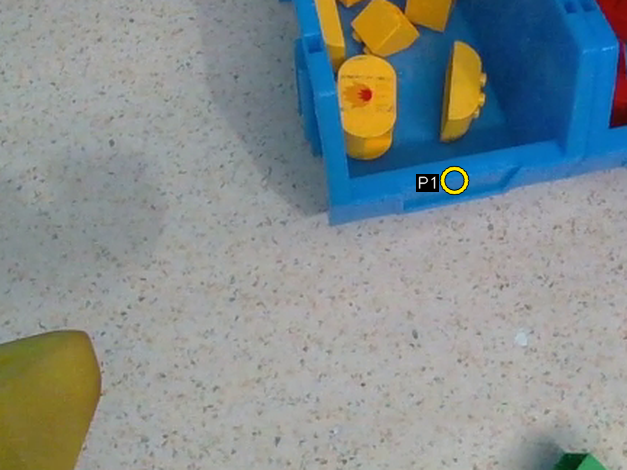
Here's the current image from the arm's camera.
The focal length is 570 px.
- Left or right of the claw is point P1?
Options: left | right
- right
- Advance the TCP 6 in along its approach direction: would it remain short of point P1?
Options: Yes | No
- Yes
